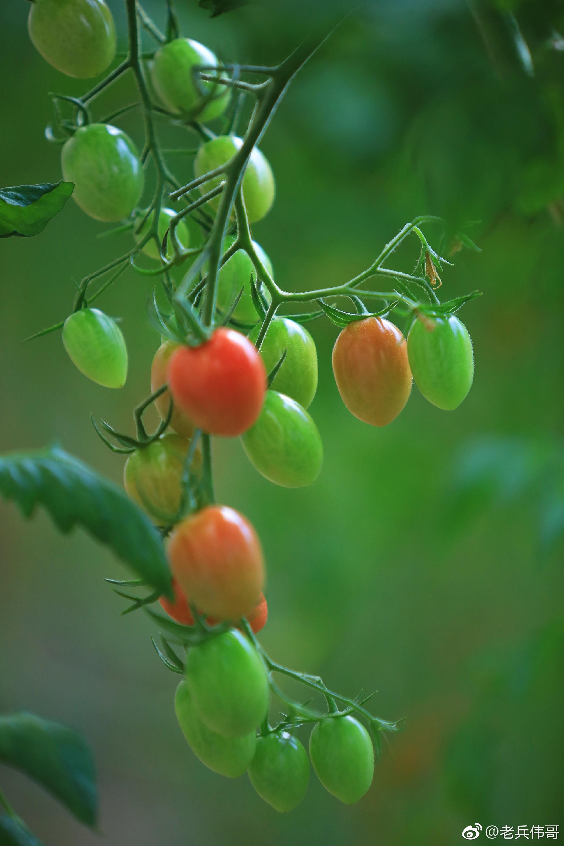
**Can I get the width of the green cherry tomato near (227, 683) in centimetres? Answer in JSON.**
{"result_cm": 2.4}

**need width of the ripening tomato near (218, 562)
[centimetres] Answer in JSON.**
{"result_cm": 2.6}

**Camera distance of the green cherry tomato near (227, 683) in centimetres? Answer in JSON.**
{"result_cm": 31.8}

